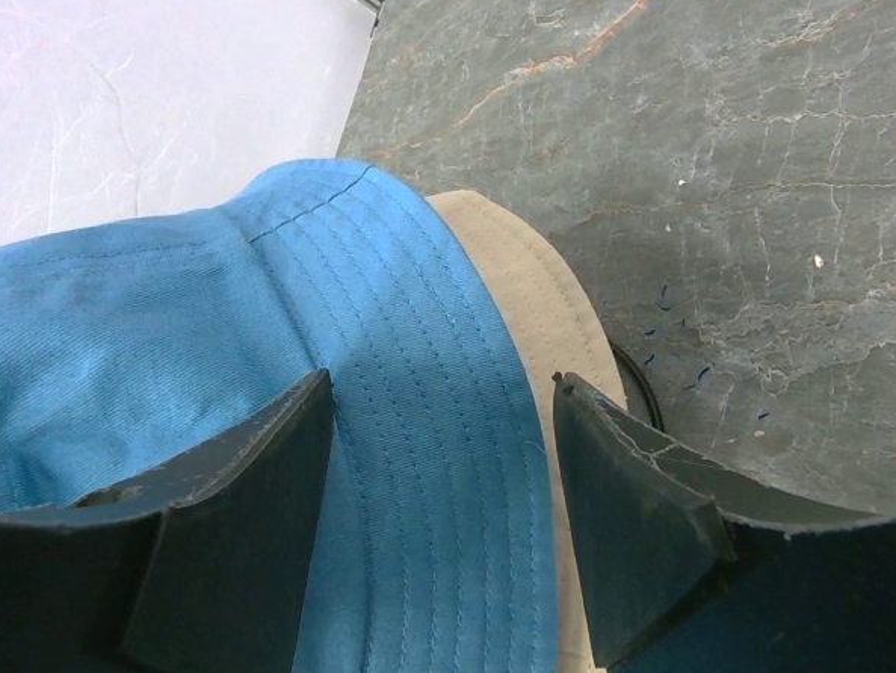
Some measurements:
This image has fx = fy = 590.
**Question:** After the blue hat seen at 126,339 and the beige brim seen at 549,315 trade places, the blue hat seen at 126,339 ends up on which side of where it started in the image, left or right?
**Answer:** right

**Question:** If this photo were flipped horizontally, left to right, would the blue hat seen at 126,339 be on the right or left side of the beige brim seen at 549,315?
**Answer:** right

